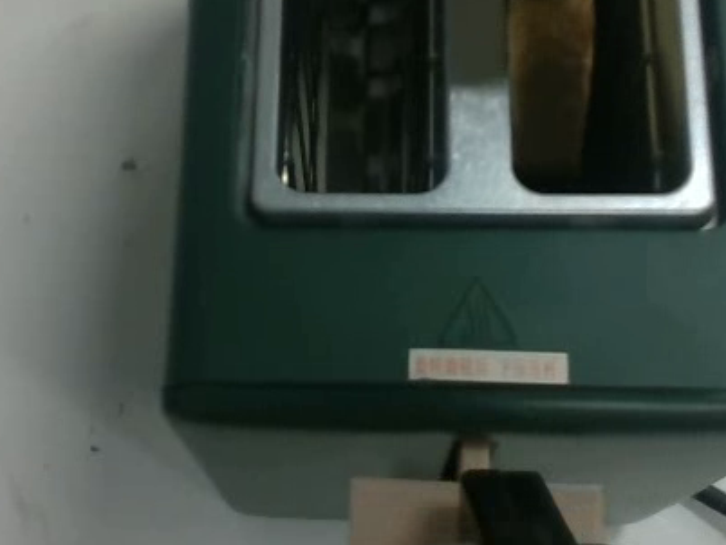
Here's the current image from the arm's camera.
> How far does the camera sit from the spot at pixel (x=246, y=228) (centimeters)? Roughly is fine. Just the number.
22
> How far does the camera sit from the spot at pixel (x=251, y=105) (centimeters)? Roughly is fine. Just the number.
23
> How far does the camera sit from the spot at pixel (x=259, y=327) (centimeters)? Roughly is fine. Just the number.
21
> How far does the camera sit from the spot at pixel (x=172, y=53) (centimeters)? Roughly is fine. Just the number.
42
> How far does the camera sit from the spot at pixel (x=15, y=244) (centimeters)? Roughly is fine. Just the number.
39
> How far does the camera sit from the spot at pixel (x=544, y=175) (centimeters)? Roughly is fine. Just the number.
24
